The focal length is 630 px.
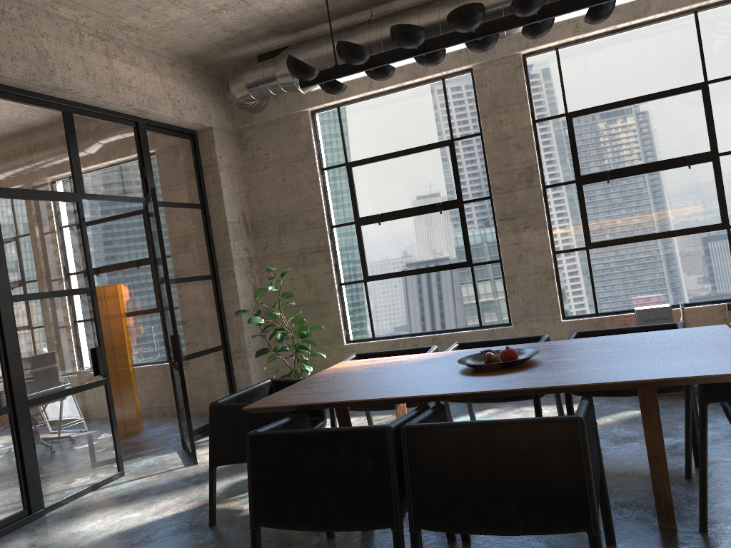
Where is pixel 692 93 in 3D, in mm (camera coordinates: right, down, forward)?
(2817, -1561, 5461)

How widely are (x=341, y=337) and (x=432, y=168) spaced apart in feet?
6.62

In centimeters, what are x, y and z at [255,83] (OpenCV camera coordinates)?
(-108, -187, 622)

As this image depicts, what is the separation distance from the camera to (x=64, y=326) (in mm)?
4887

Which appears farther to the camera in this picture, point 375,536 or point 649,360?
point 375,536

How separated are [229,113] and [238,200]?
38.9 inches

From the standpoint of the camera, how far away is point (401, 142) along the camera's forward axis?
6457mm

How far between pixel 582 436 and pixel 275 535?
1968mm

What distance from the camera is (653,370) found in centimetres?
270

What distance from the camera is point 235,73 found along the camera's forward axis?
636 centimetres

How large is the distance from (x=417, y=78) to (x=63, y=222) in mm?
3496

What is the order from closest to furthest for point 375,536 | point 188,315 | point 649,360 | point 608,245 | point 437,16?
point 649,360 → point 375,536 → point 437,16 → point 608,245 → point 188,315

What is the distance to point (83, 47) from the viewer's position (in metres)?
5.14

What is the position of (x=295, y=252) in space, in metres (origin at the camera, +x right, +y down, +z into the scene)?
(-0.77, -0.24, 6.91)

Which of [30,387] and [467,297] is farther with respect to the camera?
[467,297]

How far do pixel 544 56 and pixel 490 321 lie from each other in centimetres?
255

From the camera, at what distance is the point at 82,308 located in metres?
5.07

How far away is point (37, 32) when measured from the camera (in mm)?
4740

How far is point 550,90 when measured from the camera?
589 cm

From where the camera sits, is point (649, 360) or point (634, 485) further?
point (634, 485)

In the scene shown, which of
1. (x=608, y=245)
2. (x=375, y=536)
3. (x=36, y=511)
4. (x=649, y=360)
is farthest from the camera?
(x=608, y=245)

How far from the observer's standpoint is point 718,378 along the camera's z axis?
2.46 metres

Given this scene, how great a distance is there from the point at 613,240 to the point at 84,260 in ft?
15.1
